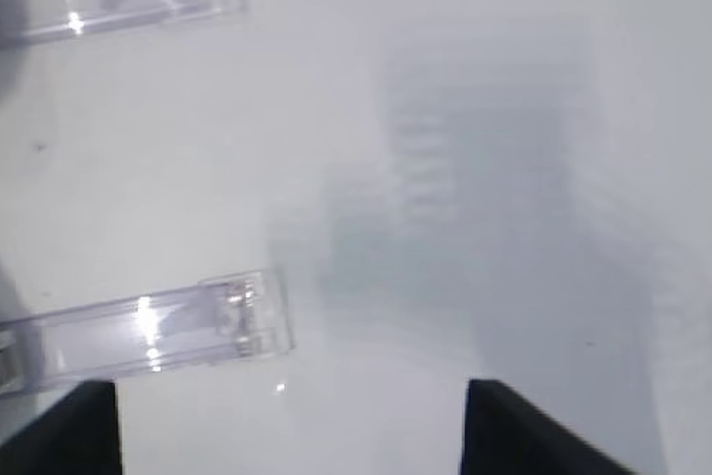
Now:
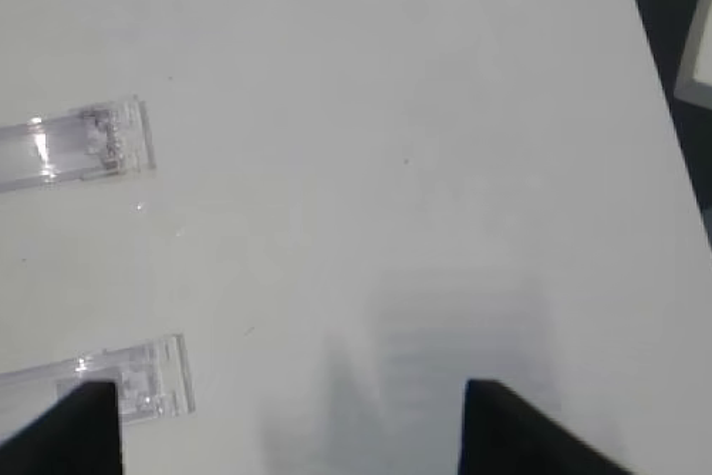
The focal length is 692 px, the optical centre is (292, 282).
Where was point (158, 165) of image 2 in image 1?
[300, 345]
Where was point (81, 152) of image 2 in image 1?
[212, 330]
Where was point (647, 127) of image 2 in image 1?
out of view
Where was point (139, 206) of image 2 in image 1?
[280, 393]
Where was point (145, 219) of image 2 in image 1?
[287, 408]
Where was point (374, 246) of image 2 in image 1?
hidden
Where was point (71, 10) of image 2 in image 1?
[190, 148]
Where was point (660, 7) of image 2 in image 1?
out of view
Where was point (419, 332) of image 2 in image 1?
out of view
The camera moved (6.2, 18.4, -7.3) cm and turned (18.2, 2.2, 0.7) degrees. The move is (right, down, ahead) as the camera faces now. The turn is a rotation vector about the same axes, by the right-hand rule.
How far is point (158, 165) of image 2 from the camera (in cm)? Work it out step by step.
Match in image 1: (300, 345)
Lens distortion: small
Without the rotation = (300, 345) rotated by (-18.2, -2.2, -0.7) degrees = (275, 582)
Shift in y = 582 - 165 = 417 px
Pixels from centre = 582 - 282 = 300 px
Depth = (focal length * move down - pixels from centre * move ahead) / shift = (692 * 18.4 - 300 * (-7.3)) / 417 = (12732.8 - (-2190)) / 417 = 14922.8 / 417 = 35.8 cm
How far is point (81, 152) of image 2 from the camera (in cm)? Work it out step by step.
Match in image 1: (212, 330)
Lens distortion: small
Without the rotation = (212, 330) rotated by (-18.2, -2.2, -0.7) degrees = (179, 566)
Shift in y = 566 - 152 = 414 px
Pixels from centre = 566 - 282 = 284 px
Depth = (focal length * move down - pixels from centre * move ahead) / shift = (692 * 18.4 - 284 * (-7.3)) / 414 = (12732.8 - (-2073.2)) / 414 = 14806 / 414 = 35.8 cm
